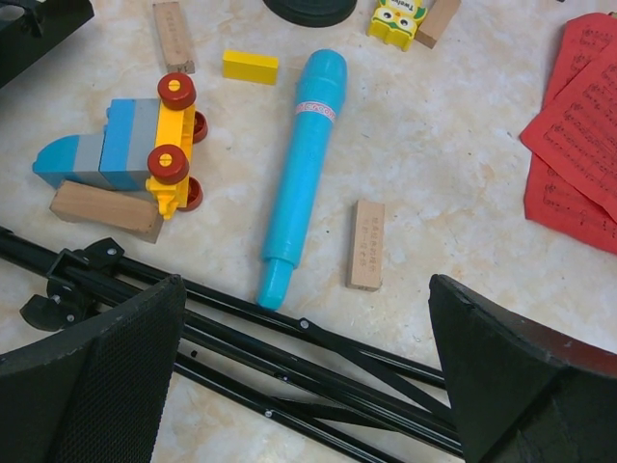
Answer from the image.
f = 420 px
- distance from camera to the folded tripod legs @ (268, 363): 26cm
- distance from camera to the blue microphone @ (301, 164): 34cm
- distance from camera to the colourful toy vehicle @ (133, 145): 31cm
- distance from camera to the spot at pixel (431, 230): 38cm
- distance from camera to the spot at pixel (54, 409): 7cm
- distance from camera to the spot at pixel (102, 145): 31cm
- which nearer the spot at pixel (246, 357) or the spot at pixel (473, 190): The spot at pixel (246, 357)
